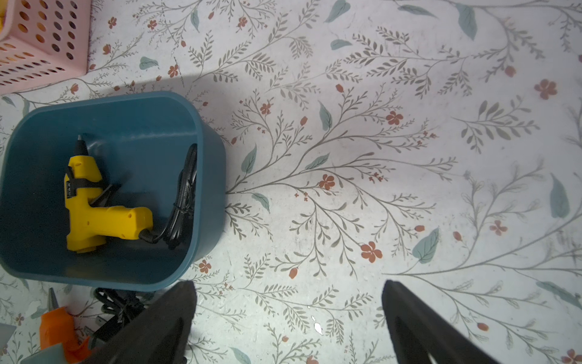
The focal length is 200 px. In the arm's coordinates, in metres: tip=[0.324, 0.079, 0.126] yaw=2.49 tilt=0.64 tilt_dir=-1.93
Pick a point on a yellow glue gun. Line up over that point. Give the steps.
Yellow glue gun: pixel (91, 201)
Going straight down, the gripper lands at: (314, 248)
Gap right in the image ~ -0.261 m
Gap up in the image ~ 0.045 m
Image right, in the arm's axes = (cos(yaw), sin(yaw)) = (cos(2.49), sin(2.49)) = (-0.795, 0.606)
Image up, in the arm's axes = (-sin(yaw), cos(yaw)) = (-0.606, -0.795)
Move = gap right * image right + gap up * image up = -0.261 * (-0.795, 0.606) + 0.045 * (-0.606, -0.795) = (0.180, -0.194) m
Target = tip + move = (0.324, 0.079) + (0.180, -0.194) = (0.504, -0.115) m
Length of the move = sqrt(0.180**2 + (-0.194)**2) = 0.265 m
Lined up already (within 0.02 m)? 0.265 >= 0.02, so no
